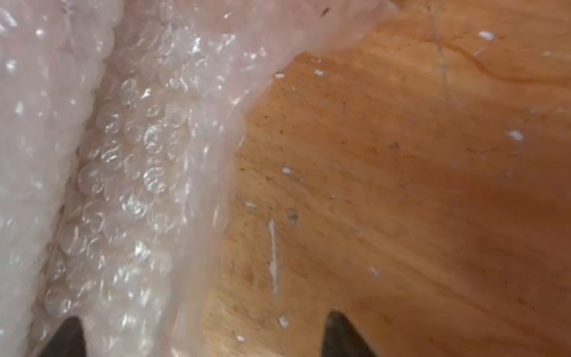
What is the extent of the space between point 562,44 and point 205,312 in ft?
0.421

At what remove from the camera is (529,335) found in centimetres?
14.2

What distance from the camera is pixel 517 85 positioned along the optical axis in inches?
5.44

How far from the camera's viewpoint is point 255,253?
0.152m

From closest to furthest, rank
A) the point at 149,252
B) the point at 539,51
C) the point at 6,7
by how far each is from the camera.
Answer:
the point at 6,7
the point at 539,51
the point at 149,252

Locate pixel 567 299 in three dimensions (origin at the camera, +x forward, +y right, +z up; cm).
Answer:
(14.0, 7.1, -2.7)

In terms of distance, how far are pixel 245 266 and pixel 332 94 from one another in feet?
0.191

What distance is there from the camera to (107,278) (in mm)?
160

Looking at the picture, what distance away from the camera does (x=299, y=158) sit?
14.8cm

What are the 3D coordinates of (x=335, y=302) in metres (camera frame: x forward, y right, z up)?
(0.149, 0.013, -0.033)

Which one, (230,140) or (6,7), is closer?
(6,7)

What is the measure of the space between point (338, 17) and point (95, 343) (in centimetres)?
13.2

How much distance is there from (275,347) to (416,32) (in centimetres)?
9.9

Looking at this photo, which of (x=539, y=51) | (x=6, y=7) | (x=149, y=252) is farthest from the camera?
(x=149, y=252)

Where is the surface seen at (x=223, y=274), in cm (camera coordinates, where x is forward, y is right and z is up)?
(15.4, -2.1, -2.8)

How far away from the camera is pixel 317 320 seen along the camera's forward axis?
15.0 cm

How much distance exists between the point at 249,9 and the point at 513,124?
83 millimetres

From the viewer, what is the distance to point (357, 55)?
0.471ft

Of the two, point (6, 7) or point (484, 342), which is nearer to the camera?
point (6, 7)

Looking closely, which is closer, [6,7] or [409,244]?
[6,7]

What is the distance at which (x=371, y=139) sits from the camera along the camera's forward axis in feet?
0.475

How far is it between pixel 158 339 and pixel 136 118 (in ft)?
0.226

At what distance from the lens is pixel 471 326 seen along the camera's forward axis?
144mm
